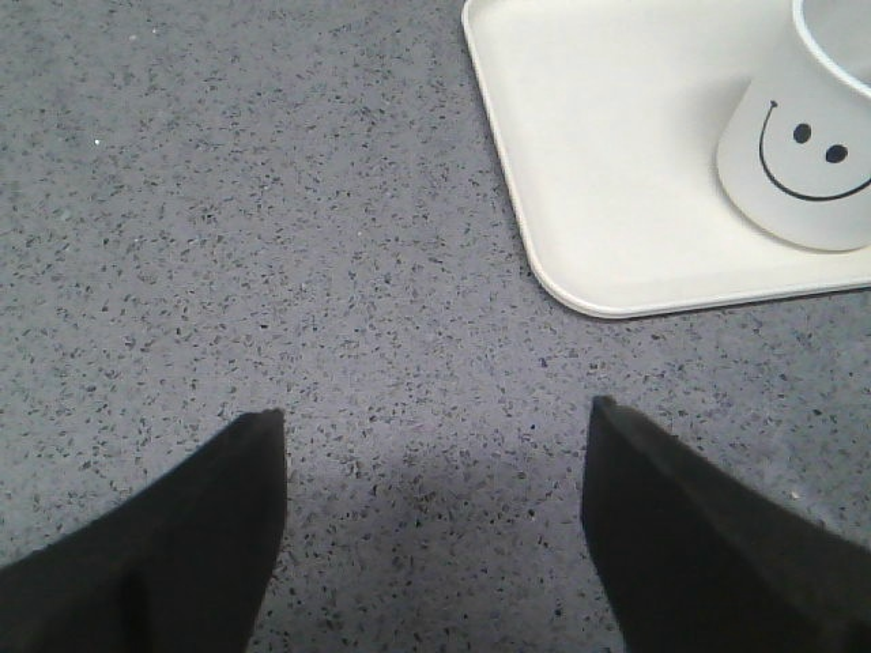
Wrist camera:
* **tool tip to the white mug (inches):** 9
